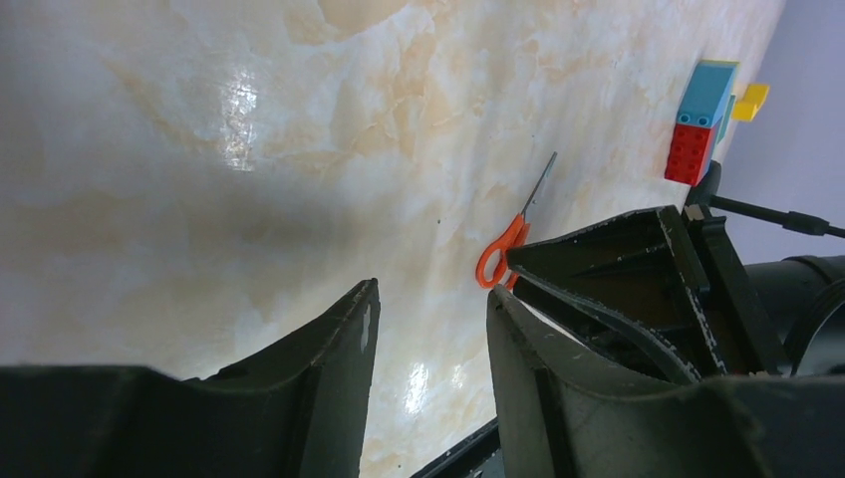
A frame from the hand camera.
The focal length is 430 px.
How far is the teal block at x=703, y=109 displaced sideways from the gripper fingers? Right: 25.8 centimetres.
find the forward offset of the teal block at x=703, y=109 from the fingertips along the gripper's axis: ~27.3 centimetres.
